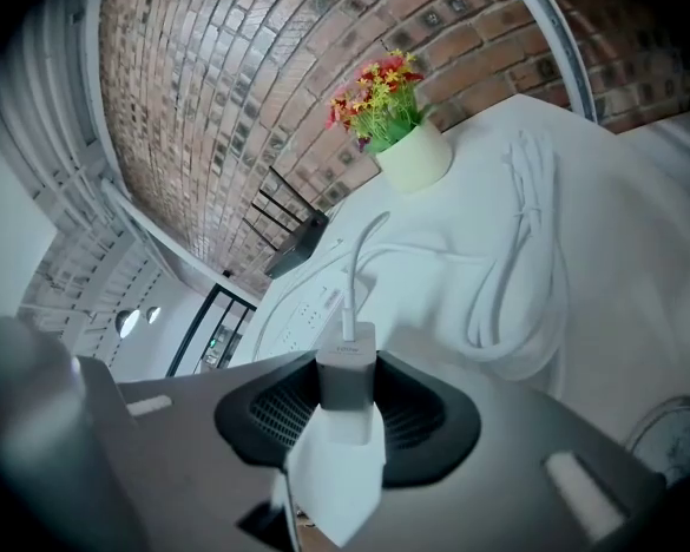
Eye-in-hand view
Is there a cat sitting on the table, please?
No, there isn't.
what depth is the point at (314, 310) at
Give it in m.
0.208 metres
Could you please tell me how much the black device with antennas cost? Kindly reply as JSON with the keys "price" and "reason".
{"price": null, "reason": "The photo does not show what it cost."}
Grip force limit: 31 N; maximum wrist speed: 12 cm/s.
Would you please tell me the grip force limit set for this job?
31 N
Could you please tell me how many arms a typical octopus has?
A typical octopus has eight arms.
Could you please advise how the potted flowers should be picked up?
Gently, by the pot.
